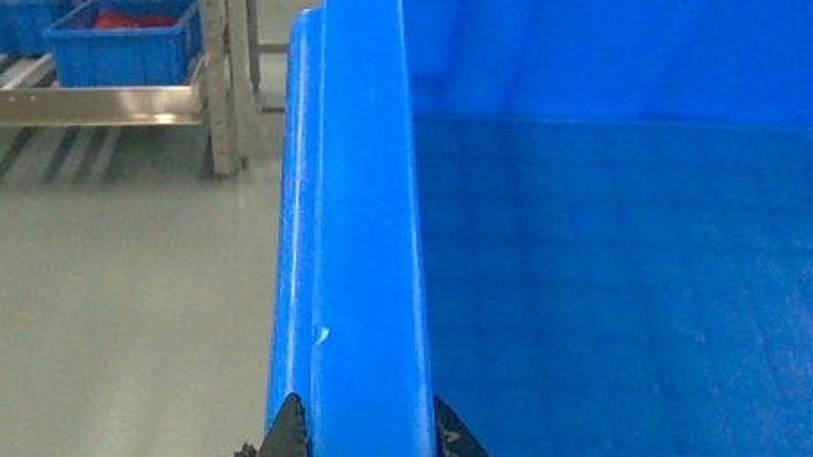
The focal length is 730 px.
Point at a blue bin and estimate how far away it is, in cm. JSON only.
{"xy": [146, 56], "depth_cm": 169.5}
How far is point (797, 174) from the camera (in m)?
0.311
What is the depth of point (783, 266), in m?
0.288
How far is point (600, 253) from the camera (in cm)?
28.7
